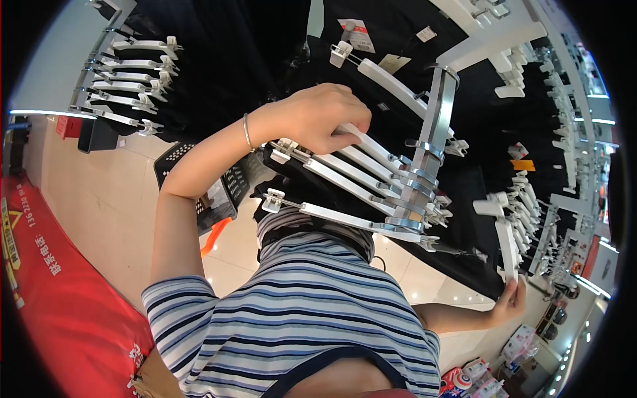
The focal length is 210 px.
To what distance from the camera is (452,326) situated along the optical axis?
289mm

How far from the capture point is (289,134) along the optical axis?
0.724ft

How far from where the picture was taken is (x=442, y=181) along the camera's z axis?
342 mm

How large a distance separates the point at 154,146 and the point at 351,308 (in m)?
1.862

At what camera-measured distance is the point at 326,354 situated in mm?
149

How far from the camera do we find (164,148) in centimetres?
128.1

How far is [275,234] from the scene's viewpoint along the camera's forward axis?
17.43 inches

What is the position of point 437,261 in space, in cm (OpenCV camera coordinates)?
(34.1, 17.2, 47.1)

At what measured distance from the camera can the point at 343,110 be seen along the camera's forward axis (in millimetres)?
196

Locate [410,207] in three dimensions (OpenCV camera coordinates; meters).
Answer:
(0.092, 0.008, 0.181)

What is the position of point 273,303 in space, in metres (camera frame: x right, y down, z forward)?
(-0.042, 0.108, 0.190)

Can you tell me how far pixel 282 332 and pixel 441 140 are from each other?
24.7cm

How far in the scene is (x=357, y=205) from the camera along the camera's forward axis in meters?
0.345

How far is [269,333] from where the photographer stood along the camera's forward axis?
160 mm
